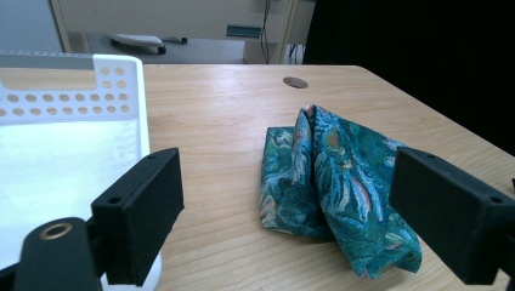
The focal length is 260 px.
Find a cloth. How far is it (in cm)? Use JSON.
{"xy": [329, 158], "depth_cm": 18.5}
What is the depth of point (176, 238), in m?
0.21
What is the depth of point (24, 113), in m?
0.27
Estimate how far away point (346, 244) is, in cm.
17.8
